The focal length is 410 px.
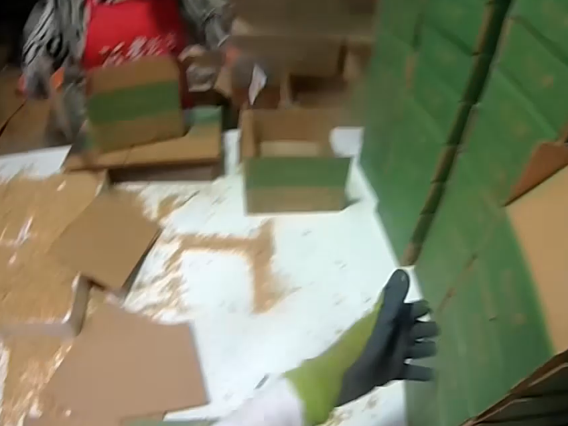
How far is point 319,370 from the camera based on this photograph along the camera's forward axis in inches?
13.05

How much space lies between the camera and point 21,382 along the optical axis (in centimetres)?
65.7

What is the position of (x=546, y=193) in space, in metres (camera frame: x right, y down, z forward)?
(0.266, -0.023, 0.357)

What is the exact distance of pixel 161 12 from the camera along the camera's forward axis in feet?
3.567

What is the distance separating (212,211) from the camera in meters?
1.047

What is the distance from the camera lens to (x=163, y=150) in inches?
42.35

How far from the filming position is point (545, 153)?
35.9 centimetres

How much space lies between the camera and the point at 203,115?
4.144 feet

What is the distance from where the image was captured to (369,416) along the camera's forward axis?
680 millimetres

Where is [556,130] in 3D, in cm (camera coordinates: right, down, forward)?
(34.3, -10.8, 42.9)

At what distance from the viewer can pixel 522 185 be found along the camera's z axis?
1.269 ft

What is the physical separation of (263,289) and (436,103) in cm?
52.3

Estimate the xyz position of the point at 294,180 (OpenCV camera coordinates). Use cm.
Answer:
(2.6, -7.8, 98.7)
